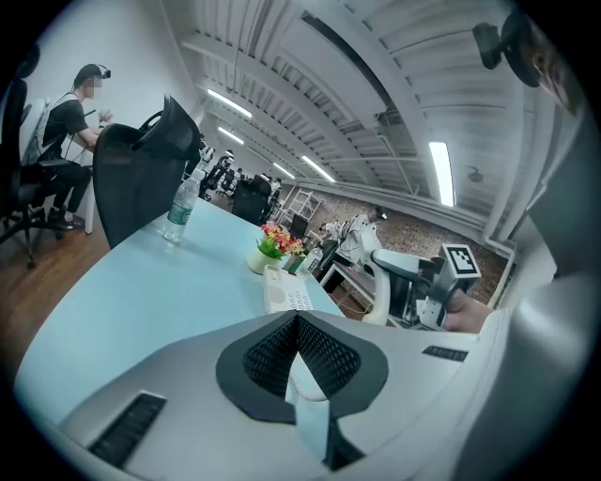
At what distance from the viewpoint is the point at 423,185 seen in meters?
2.175

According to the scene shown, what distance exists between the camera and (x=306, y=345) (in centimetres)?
8.6

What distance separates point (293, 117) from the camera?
2824mm

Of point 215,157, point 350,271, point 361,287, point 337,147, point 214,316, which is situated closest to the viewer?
point 214,316

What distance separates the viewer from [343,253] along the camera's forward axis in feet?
7.010

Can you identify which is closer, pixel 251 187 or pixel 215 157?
pixel 251 187

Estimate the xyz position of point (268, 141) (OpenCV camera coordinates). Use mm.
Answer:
(-1082, -3397, 4260)

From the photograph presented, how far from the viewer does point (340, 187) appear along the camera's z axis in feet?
13.719

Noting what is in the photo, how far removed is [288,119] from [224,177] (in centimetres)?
243.6

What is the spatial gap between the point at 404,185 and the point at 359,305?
2.951 meters

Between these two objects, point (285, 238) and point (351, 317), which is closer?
point (285, 238)

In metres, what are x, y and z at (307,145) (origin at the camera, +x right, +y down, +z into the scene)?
(0.242, -2.855, 3.808)

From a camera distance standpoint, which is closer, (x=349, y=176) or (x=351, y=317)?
(x=351, y=317)

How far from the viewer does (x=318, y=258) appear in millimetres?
682

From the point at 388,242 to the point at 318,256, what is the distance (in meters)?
2.841

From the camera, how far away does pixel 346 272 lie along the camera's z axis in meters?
1.612

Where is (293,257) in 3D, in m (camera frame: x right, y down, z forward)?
(-0.027, 0.081, 0.623)

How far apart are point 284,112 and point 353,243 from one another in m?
3.439

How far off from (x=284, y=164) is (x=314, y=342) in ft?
18.778

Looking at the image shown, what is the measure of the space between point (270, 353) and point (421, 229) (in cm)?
340.0

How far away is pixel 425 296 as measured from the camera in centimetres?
15.9

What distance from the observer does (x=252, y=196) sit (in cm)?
145.8

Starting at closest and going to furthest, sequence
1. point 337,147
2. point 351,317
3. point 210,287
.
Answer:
point 210,287 → point 351,317 → point 337,147
